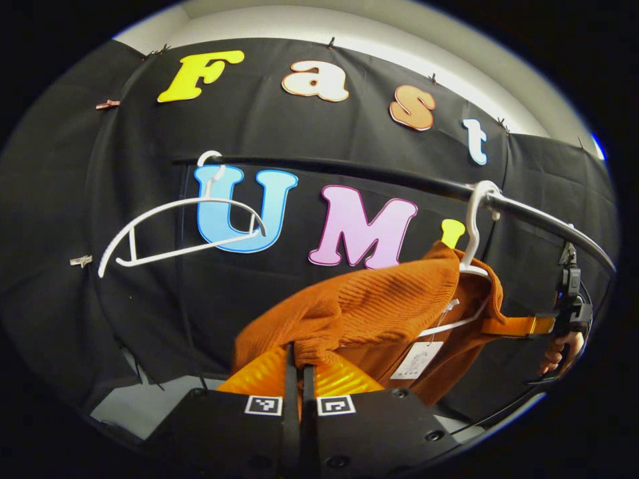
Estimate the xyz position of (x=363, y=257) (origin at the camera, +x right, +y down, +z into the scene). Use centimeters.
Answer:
(15.4, 7.2, 73.6)

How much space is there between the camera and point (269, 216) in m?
0.632

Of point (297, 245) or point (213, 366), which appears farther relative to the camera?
point (213, 366)

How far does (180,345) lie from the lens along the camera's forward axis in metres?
0.740

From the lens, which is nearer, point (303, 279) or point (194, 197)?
point (194, 197)

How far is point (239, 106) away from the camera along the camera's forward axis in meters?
0.510

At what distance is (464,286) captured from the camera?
19.8 cm

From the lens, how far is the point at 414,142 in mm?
641

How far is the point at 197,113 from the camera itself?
0.481 m

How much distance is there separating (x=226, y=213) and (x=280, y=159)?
0.435 m

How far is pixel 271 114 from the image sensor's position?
544mm

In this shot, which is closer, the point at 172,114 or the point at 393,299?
the point at 393,299

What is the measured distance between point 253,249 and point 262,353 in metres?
0.575

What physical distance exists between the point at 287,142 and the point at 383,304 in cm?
61.5

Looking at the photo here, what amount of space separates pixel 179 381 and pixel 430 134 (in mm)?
1897

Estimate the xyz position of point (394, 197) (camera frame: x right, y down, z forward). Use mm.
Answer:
(256, -163, 680)

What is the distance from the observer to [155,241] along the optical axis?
1.888 feet
